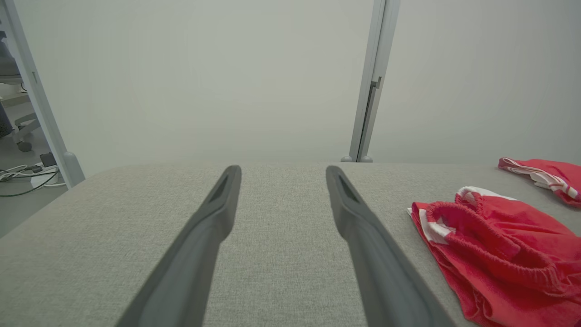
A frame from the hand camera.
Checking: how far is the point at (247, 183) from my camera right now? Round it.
38 cm.

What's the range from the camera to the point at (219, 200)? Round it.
The point at (219, 200) sits about 8 cm away.

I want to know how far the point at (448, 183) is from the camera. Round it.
Approximately 38 cm.

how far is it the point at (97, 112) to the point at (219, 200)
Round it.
Around 86 cm, point to point.

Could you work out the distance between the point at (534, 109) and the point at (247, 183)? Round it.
My estimate is 97 cm.

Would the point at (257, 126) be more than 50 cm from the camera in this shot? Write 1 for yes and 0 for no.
1

